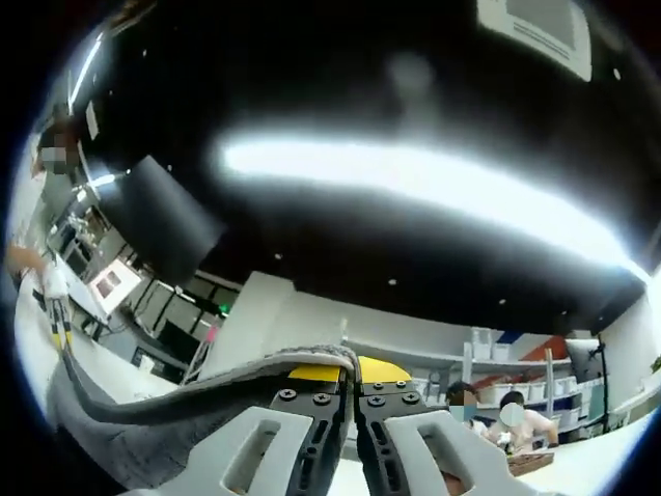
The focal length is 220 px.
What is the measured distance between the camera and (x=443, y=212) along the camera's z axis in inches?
71.99

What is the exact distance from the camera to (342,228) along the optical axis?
2354 millimetres

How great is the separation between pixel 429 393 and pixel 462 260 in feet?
5.732

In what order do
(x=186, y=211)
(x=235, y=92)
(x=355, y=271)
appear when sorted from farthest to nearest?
(x=355, y=271)
(x=235, y=92)
(x=186, y=211)

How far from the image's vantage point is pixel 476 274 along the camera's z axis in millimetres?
2132

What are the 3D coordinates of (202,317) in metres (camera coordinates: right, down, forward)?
(-2.399, 1.248, 3.454)

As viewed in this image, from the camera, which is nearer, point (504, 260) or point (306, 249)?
point (504, 260)

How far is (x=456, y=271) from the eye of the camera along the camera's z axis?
87.26 inches

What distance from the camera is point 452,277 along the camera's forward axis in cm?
228.7

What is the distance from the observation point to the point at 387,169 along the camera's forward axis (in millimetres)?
1579

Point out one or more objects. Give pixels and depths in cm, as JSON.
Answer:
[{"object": "long ceiling light", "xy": [413, 174], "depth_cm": 153.0}]

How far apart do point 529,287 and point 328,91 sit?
317.3 cm

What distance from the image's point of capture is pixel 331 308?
3.143 metres

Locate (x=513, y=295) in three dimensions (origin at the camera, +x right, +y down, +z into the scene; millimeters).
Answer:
(2408, 603, 2117)

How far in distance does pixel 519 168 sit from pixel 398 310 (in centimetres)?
244.6

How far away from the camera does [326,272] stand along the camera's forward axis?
9.562 feet

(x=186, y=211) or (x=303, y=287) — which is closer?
(x=186, y=211)

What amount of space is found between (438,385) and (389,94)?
127.42 inches
